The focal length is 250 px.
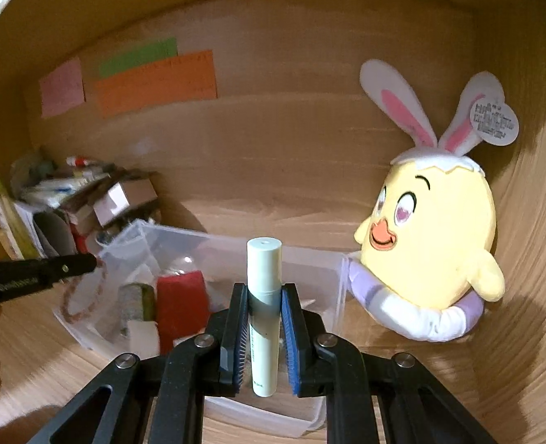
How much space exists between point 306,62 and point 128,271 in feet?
1.073

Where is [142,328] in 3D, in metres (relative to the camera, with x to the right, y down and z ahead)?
(-0.107, 0.088, 0.178)

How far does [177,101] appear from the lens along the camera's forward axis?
0.288 m

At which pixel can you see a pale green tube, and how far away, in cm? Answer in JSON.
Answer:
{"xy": [263, 309], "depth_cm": 11.3}

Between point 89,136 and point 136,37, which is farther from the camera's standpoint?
point 89,136

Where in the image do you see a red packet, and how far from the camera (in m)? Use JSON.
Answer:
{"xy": [180, 302], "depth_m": 0.240}

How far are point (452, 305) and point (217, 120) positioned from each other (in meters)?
0.322

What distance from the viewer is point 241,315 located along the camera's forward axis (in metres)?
0.094

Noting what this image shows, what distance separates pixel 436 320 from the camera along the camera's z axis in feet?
0.511

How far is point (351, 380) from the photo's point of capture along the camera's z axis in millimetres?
56

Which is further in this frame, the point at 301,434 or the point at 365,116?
the point at 365,116

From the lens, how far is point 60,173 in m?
0.351

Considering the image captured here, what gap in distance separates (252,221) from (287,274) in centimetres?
12.1

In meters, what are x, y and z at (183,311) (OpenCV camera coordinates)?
(-0.088, 0.088, 0.231)

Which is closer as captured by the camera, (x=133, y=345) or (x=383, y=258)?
(x=133, y=345)

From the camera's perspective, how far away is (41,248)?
247 millimetres

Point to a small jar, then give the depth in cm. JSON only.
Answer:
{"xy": [133, 302], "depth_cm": 21.3}

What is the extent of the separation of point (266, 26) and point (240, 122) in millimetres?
124

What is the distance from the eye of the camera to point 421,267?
175 millimetres

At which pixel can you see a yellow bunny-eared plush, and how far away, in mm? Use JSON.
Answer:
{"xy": [430, 252], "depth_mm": 170}

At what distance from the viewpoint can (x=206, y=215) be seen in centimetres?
37.2
